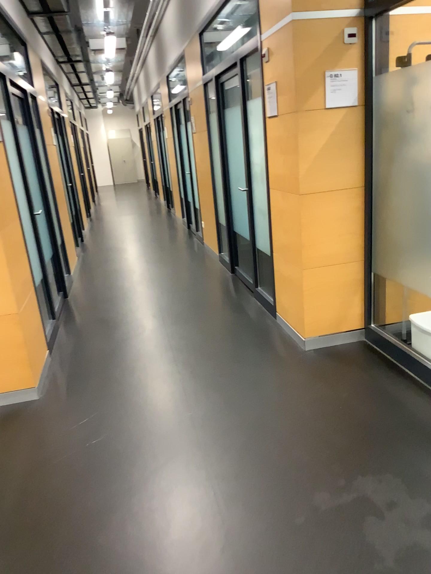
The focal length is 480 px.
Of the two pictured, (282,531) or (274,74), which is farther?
(274,74)

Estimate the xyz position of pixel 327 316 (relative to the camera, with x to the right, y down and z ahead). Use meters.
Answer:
(0.79, 0.25, 3.31)

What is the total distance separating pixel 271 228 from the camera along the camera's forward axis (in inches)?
129

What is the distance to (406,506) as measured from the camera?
6.21ft

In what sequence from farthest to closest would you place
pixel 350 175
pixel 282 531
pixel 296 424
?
pixel 350 175 → pixel 296 424 → pixel 282 531

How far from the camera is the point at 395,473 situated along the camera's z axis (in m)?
2.08

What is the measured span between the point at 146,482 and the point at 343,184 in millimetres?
2119

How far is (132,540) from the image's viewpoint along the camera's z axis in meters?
1.84

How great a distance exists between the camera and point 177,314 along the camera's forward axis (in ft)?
13.8

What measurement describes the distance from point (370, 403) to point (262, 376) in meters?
0.69

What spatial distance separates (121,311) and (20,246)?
1.49 metres

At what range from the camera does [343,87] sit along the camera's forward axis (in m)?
2.89

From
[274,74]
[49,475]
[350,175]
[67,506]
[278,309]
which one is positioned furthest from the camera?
[278,309]

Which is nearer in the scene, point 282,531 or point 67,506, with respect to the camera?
point 282,531

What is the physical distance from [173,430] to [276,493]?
28.1 inches

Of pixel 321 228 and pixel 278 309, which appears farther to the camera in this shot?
pixel 278 309

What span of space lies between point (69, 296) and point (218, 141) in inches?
88.1

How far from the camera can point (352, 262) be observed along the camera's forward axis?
325 centimetres

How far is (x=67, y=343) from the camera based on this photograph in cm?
380

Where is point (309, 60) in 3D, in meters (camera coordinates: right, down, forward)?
(0.56, -1.31, 2.82)

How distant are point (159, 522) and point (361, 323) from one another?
2.07 m

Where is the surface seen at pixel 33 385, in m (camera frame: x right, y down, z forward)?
(-1.16, 0.68, 3.06)

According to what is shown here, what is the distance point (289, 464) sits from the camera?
2.19 m
